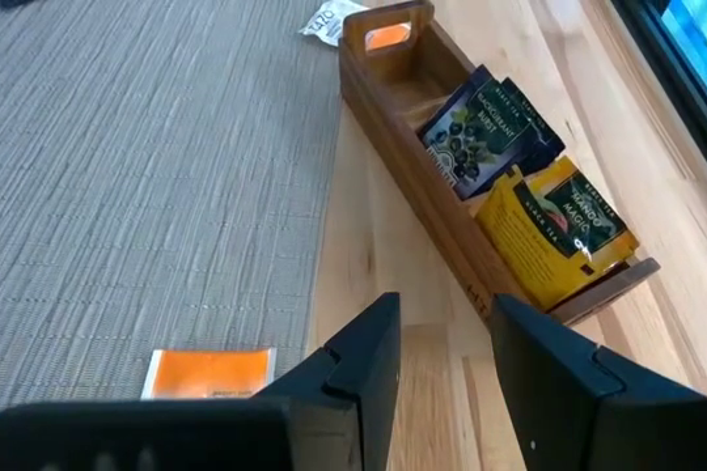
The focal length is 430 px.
How far are you from the narrow wooden tray near 407,162? Measure from the fingertips.
Answer: Something like 7 inches.
